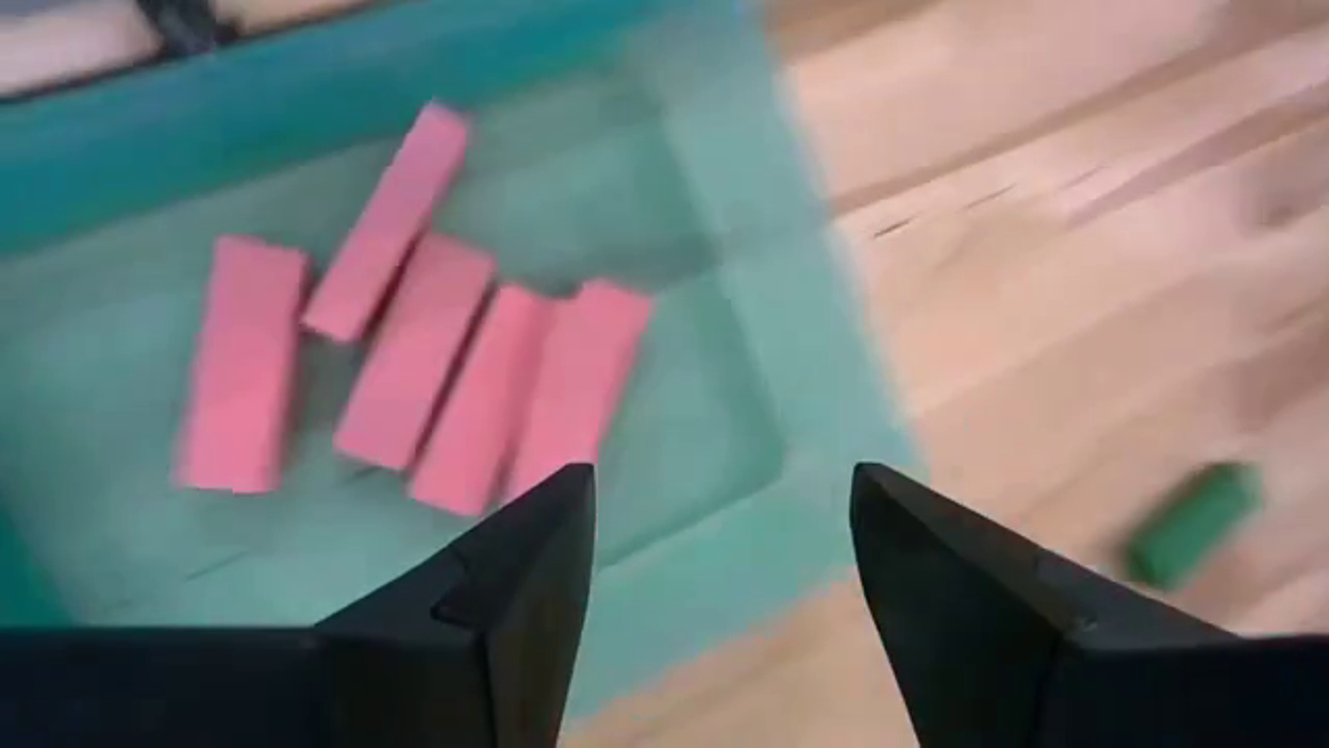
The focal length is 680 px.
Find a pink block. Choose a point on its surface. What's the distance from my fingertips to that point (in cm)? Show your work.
Where the fingertips would meet: pixel (731, 497), depth ≈ 11.0 cm
Pink block: pixel (412, 183), depth ≈ 20.1 cm
Ahead = object depth - fingertip depth = 20.1 - 11.0 = 9.1 cm
Right of the fingertips ≈ -8.7 cm
Down from the fingertips ≈ -7.8 cm
Straight-line distance = sqrt(ahead^2 + right^2 + down^2) = sqrt(9.1^2 + (-8.7)^2 + (-7.8)^2) = 14.8 cm
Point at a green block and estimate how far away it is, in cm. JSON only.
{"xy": [1184, 532], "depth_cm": 30.8}
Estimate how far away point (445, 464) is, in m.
0.213
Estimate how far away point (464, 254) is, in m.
0.208
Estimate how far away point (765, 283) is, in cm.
25.9
